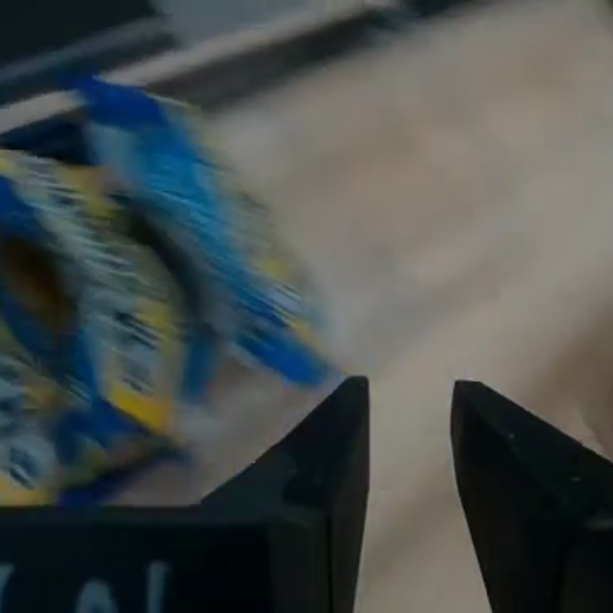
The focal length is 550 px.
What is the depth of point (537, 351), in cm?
35.0
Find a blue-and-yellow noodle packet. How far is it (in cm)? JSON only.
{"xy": [150, 150], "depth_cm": 17.8}
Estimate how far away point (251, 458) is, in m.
0.26
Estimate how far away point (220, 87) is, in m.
0.29
